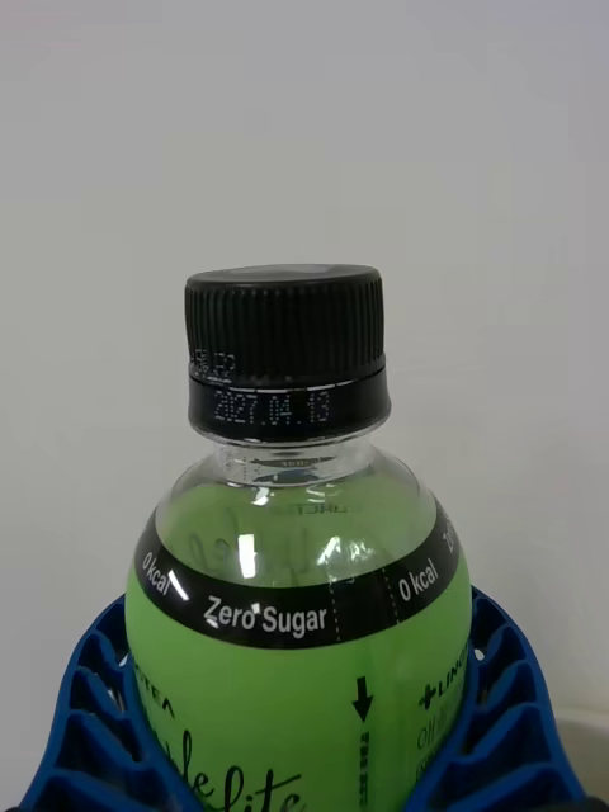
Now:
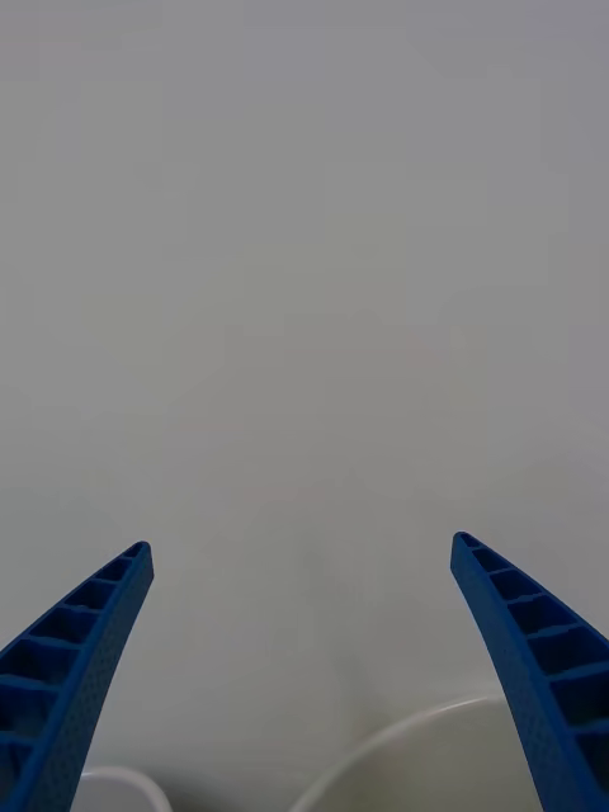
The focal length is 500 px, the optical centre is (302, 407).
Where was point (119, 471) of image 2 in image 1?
[104, 525]
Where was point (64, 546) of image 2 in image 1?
[56, 599]
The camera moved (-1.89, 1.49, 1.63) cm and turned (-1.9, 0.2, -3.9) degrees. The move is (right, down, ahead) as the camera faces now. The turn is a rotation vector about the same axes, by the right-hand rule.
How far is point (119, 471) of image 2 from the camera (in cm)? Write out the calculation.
Same point in image 1: (104, 525)
Lens distortion: small
Corrected for the turn = (104, 525) rotated by (1.9, -0.2, 3.9) degrees = (96, 494)
Shift in x = 96 - 119 = -23 px
Pixels from centre = 96 - 302 = -206 px
Depth = (focal length × move right - pixels from centre × move ahead) / shift = (500 × (-1.89) - (-206) × 1.63) / (-23) = (-945 - (-335.78)) / (-23) = -609.22 / (-23) = 26.5 cm
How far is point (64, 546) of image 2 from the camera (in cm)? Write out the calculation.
Same point in image 1: (56, 599)
Lens distortion: small
Corrected for the turn = (56, 599) rotated by (1.9, -0.2, 3.9) degrees = (45, 564)
Shift in x = 45 - 64 = -19 px
Pixels from centre = 45 - 302 = -257 px
Depth = (focal length × move right - pixels from centre × move ahead) / shift = (500 × (-1.89) - (-257) × 1.63) / (-19) = (-945 - (-418.91)) / (-19) = -526.09 / (-19) = 27.7 cm
